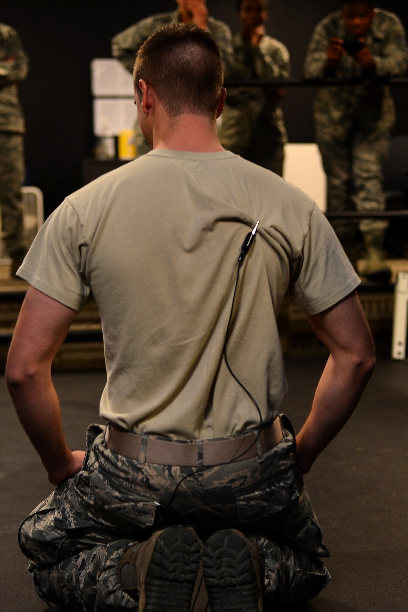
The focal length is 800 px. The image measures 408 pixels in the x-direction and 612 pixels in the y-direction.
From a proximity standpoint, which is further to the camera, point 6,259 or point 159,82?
point 6,259

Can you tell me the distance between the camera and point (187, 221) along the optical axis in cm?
112

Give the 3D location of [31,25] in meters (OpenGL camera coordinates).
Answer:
(-1.30, 2.13, -6.09)

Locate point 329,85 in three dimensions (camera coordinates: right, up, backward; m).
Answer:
(0.54, 0.95, -3.46)

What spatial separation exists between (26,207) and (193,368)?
13.8ft

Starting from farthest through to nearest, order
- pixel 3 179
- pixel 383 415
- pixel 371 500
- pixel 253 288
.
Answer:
1. pixel 3 179
2. pixel 383 415
3. pixel 371 500
4. pixel 253 288

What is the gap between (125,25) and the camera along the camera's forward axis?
6.18 meters

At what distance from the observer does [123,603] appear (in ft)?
3.73

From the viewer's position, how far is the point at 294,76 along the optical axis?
20.7 feet

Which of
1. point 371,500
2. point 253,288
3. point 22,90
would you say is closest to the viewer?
point 253,288

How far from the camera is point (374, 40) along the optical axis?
12.1ft

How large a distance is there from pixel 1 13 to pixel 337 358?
221 inches

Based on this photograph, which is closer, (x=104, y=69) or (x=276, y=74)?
(x=276, y=74)

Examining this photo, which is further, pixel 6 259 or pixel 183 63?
pixel 6 259

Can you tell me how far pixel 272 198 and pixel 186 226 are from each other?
0.43 ft

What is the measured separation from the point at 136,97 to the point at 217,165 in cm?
18

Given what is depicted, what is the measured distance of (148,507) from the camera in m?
1.14

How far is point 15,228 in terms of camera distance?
3918 mm

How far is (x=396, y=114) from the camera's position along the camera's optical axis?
6.48 m

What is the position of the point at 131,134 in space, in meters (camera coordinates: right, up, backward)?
(-0.54, 1.28, -5.96)

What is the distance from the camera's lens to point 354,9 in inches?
140

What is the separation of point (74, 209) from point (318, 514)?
0.97 m

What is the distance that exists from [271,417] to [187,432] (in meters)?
0.13
